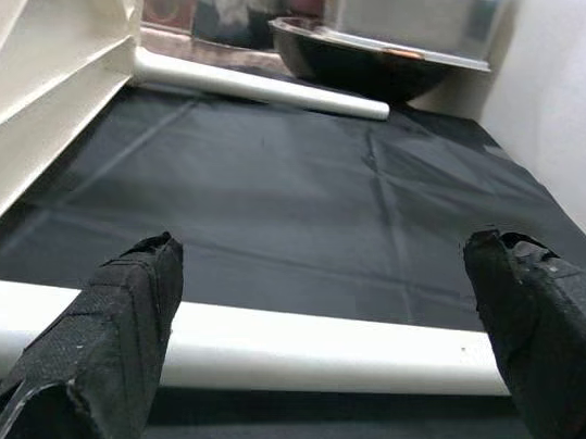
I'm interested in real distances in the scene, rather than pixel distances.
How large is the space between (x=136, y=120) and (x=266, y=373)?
0.397m

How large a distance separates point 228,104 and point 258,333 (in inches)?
18.65

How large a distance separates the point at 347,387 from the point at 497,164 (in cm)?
49.3

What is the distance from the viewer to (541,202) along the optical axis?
50.8cm

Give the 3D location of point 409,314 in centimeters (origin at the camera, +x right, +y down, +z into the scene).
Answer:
(7.6, 6.2, 28.7)

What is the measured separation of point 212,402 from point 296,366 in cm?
4.8

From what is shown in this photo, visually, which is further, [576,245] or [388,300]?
[576,245]

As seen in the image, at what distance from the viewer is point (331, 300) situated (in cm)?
28.5

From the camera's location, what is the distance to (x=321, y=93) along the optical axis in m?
0.670

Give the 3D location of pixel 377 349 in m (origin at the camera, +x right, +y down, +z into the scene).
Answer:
(0.038, 0.059, 0.200)

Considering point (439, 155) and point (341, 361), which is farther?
point (439, 155)

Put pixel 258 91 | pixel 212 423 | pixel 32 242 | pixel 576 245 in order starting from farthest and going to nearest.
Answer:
pixel 258 91 > pixel 576 245 > pixel 32 242 > pixel 212 423

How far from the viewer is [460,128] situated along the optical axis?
725mm

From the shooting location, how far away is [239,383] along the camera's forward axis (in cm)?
18.0

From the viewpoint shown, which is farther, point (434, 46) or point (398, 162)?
point (434, 46)

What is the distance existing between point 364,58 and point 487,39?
8.41 inches

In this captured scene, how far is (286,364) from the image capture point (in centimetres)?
18.0

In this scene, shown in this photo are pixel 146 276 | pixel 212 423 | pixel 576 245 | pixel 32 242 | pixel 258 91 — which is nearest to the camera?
pixel 146 276

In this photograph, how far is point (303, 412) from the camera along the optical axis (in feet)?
0.675

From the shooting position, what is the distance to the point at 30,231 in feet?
0.931

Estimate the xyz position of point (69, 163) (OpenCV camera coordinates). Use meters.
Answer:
(-0.196, -0.049, 0.375)

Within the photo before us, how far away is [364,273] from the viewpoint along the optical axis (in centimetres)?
31.8

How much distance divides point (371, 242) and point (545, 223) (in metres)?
0.226
